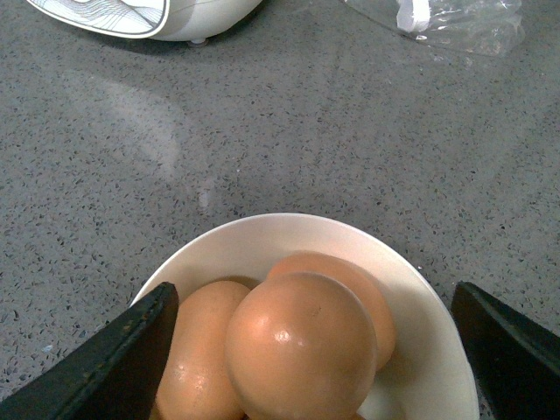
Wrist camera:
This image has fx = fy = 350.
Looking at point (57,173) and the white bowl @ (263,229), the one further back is point (57,173).
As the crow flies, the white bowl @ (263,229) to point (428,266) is 10.0 cm.
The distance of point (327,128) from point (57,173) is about 17.9 cm.
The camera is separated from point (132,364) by 7.5 cm.
